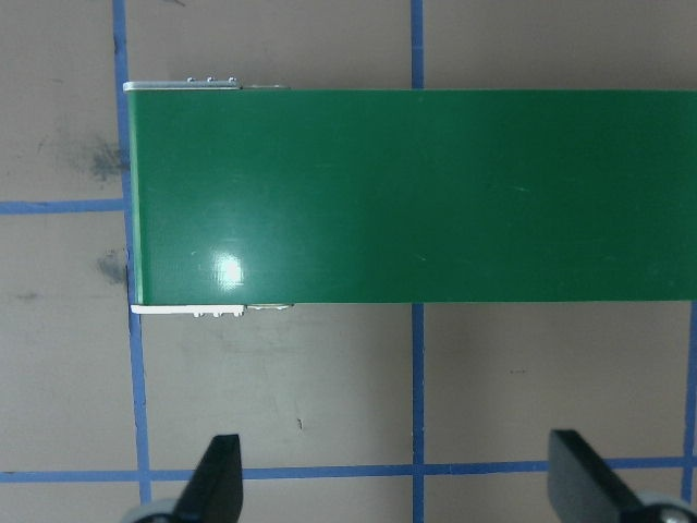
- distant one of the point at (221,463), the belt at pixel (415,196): The belt at pixel (415,196)
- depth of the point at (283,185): 353 mm
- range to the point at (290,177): 353 mm
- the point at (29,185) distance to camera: 420 mm
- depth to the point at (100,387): 435 mm
